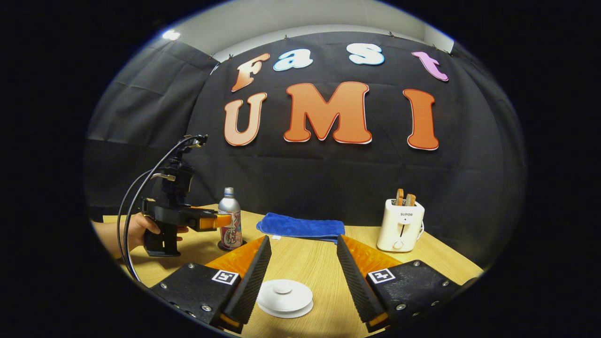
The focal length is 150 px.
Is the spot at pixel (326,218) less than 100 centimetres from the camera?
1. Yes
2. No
1

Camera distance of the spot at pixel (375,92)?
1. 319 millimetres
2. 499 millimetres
2

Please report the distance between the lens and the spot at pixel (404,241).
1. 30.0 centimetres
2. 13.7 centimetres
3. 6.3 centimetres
1

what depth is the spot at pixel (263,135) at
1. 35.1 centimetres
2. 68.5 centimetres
2

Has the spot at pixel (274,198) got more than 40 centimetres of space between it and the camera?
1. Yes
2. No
1

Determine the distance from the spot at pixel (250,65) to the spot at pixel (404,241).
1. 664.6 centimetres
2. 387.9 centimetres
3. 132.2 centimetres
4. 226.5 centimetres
3

